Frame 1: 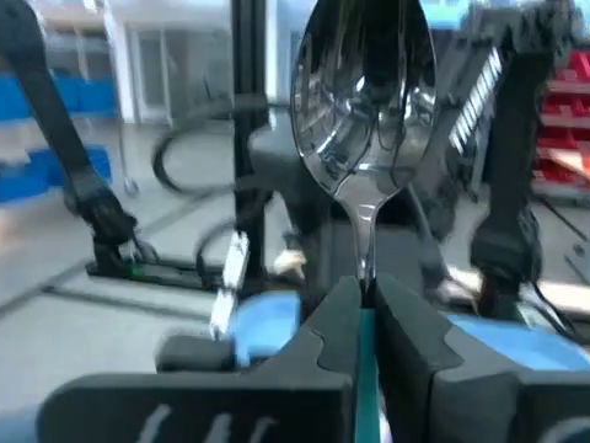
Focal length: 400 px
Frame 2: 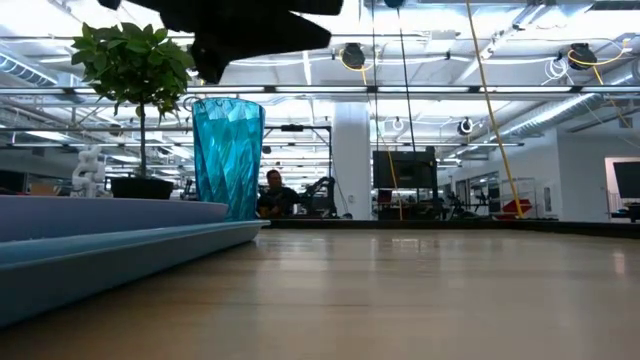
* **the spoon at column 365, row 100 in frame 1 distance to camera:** 12.8 centimeters
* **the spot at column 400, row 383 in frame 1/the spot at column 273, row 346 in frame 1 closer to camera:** the spot at column 400, row 383 in frame 1
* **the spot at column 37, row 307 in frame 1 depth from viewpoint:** 203.6 centimeters
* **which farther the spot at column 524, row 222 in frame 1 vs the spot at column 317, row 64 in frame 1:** the spot at column 524, row 222 in frame 1
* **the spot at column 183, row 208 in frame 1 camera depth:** 333.1 centimeters
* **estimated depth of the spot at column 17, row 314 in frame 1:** 197.9 centimeters
